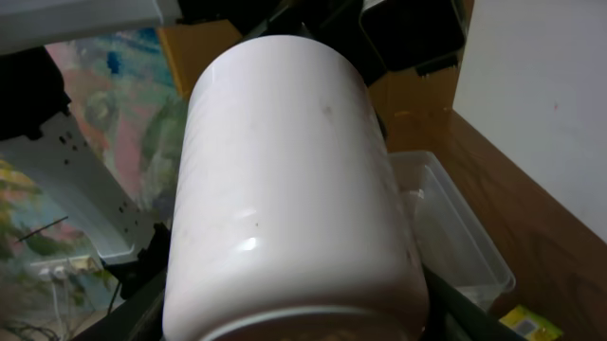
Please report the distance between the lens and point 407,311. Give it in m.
about 0.066 m

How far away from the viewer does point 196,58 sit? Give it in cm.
about 86.9 cm

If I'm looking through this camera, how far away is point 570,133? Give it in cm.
about 58.0 cm

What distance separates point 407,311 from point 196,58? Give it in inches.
about 36.6 in

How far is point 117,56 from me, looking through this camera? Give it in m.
about 0.845 m

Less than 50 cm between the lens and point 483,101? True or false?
false

